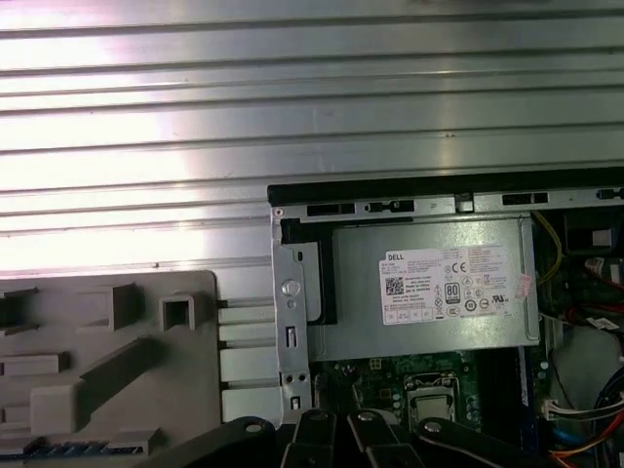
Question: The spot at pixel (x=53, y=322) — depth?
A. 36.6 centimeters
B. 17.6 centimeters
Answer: A. 36.6 centimeters

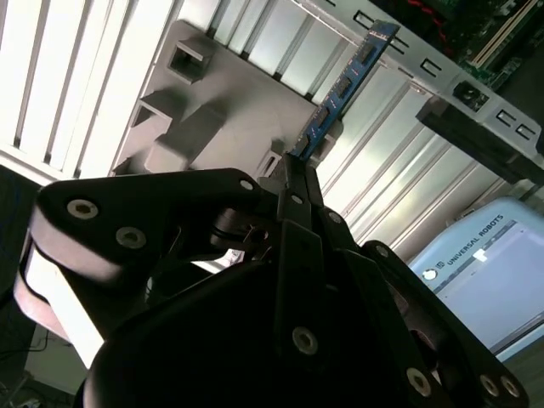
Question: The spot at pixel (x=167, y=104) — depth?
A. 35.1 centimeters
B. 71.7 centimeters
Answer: A. 35.1 centimeters

